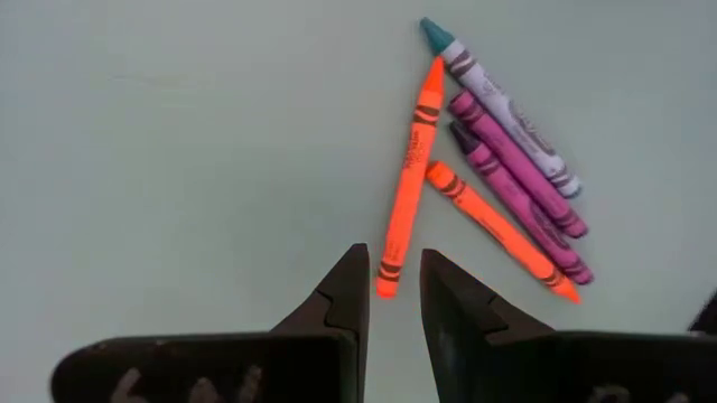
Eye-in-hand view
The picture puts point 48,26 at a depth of 4 in.
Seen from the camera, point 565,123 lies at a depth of 6 in.
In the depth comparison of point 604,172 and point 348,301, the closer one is point 348,301.
